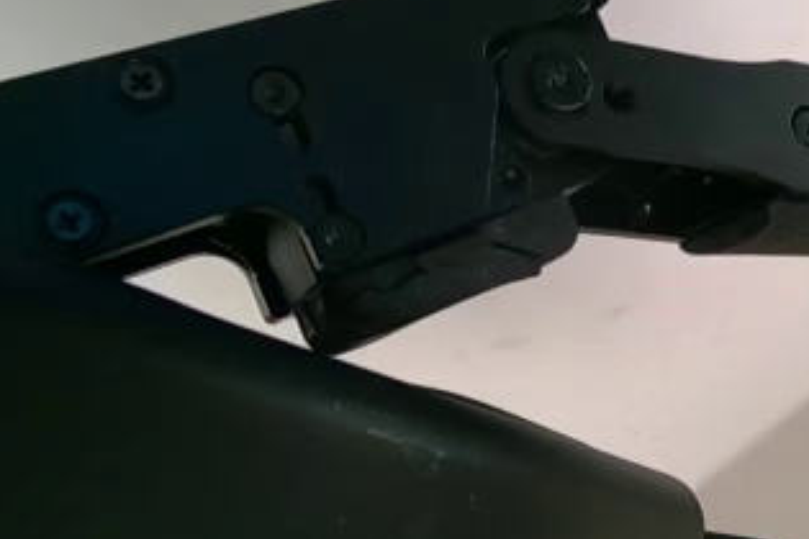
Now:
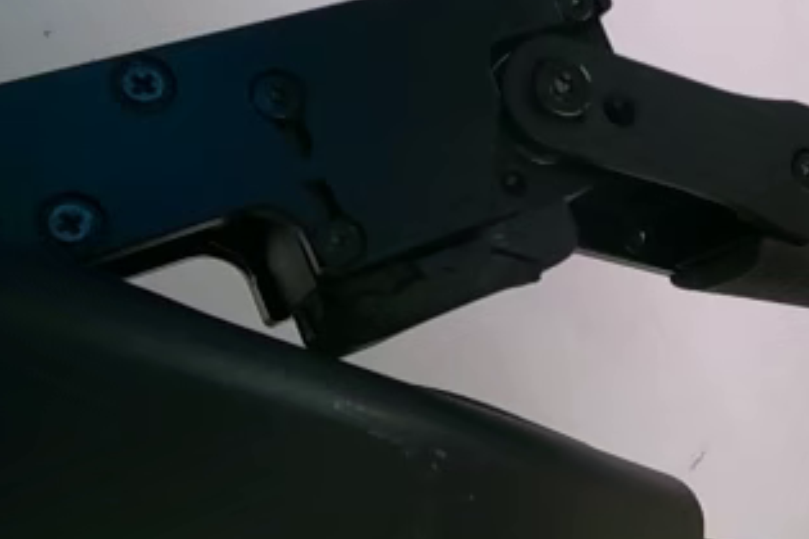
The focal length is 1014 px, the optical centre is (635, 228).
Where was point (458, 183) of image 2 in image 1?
on the gripper
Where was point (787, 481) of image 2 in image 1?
[690, 363]
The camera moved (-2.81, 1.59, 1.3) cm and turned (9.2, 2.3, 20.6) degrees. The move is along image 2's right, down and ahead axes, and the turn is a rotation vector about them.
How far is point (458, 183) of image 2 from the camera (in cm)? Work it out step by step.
Same point in image 1: it moves with the camera, so can't triangulate
Depth by eye ≈ 8.1 cm
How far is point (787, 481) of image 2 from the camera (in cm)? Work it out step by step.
Same point in image 1: (690, 363)
Lens distortion: small
With the camera's turn undone = (690, 363) rotated by (-9.2, -2.3, -20.6) degrees = (726, 508)
Disparity in x = 726 - 787 = -61 px
Pixels from centre = 726 - 635 = 91 px
Depth = (focal length * move right - pixels from centre * move ahead) / disparity = (1014 * (-2.81) - 91 * 1.3) / (-61) = (-2849.34 - 118.3) / (-61) = -2967.64 / (-61) = 48.6 cm
